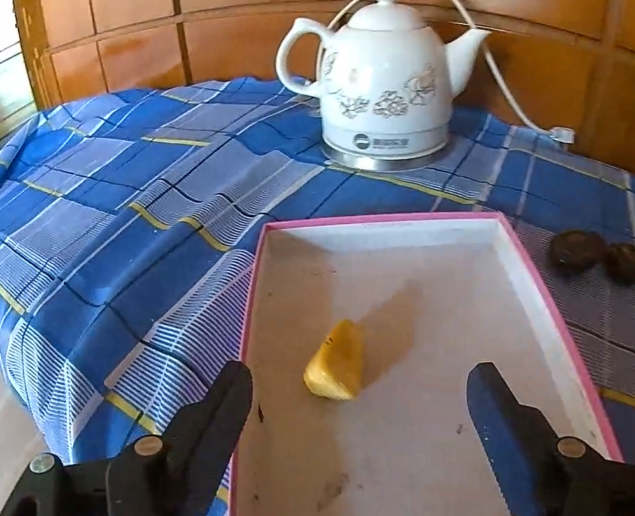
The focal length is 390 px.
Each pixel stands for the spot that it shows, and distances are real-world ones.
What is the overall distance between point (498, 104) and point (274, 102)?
0.341 m

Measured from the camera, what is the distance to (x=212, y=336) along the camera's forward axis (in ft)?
0.785

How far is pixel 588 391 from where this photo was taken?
16.4cm

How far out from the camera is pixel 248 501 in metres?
0.162

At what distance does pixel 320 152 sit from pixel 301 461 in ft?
1.126

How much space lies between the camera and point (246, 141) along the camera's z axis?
1.490 feet

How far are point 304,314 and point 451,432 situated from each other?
0.122m

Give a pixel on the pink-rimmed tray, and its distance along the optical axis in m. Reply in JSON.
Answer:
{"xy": [527, 265], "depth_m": 0.238}

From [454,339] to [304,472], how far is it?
12.2 cm

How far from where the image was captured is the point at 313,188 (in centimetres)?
38.0

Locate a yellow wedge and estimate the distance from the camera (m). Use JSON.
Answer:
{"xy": [336, 361], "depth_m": 0.193}

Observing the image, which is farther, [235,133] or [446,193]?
[235,133]

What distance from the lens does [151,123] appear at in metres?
0.595

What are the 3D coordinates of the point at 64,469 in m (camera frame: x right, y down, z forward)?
(-0.061, 0.048, 0.067)

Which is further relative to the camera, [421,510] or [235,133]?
[235,133]

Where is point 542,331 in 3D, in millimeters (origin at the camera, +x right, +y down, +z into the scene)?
(141, 47, 215)

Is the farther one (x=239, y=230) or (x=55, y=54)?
(x=55, y=54)

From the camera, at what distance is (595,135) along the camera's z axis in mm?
419

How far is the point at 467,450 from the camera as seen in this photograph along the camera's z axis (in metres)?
0.177
